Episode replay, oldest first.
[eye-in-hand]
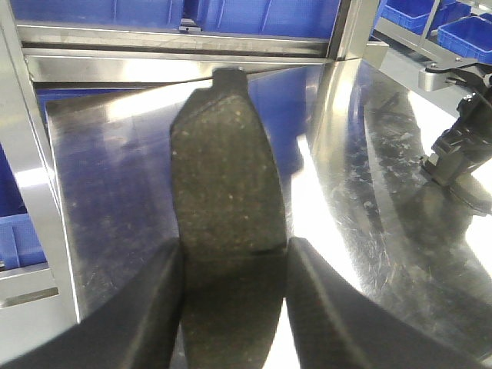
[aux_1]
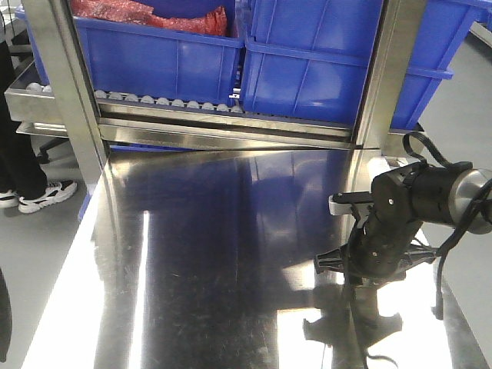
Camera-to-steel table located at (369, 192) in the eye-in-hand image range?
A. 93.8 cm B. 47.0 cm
B. 47.0 cm
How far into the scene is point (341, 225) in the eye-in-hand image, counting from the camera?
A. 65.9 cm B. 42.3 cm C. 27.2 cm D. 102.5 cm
B. 42.3 cm
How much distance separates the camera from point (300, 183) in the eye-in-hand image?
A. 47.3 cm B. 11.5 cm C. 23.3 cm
A. 47.3 cm
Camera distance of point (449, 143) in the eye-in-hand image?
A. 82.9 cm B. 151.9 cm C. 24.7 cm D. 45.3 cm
D. 45.3 cm
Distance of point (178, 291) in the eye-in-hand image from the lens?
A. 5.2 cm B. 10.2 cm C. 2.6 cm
B. 10.2 cm
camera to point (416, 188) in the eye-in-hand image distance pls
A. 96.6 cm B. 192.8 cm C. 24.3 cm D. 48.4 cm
D. 48.4 cm
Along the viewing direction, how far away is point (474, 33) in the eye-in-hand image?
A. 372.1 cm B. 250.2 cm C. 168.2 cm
B. 250.2 cm
